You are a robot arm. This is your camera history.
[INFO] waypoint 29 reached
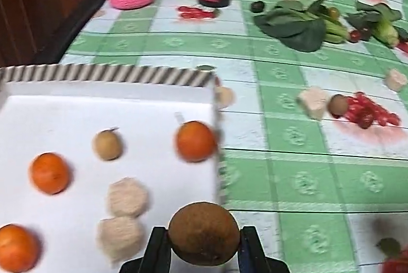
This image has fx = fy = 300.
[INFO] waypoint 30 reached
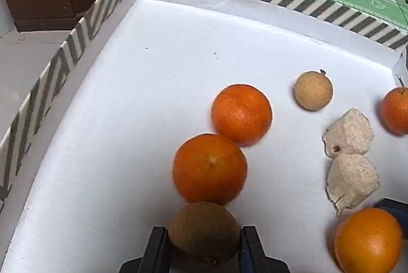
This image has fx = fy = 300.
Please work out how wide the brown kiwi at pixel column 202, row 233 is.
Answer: 2.8 centimetres
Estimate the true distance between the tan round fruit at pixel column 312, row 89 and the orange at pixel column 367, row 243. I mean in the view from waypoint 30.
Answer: 9.1 centimetres
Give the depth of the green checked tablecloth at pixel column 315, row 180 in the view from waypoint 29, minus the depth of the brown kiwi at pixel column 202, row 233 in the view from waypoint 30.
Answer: 13.0 centimetres
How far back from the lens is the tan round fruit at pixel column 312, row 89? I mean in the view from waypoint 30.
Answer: 16.1 centimetres
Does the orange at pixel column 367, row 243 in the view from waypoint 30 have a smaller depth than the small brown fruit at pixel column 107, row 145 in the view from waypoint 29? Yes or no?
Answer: yes
